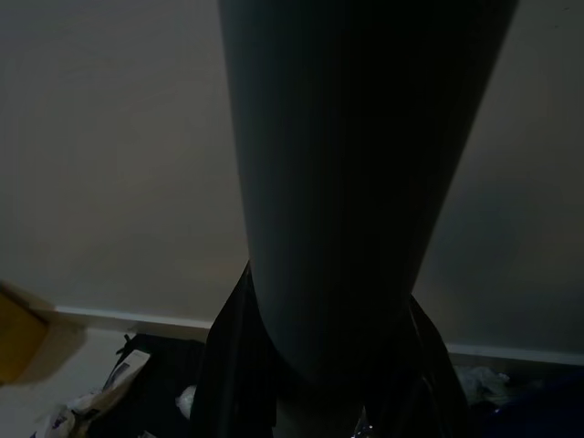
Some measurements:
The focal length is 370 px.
Pixel [362, 133] and pixel [121, 54]: which of them is farther from the lens?

pixel [121, 54]

Please compute the straight-line distance between pixel [295, 356] and pixel [362, 133].

41mm

Is pixel [235, 354] at less than 100mm from the camera? Answer yes or no.

yes

Depth comparison between pixel [87, 64] and pixel [95, 409]: which is farther?

pixel [95, 409]

distance from pixel [235, 354] to pixel [95, 409]?

524mm

Give the depth of pixel [259, 316] relative to the camera.

67mm

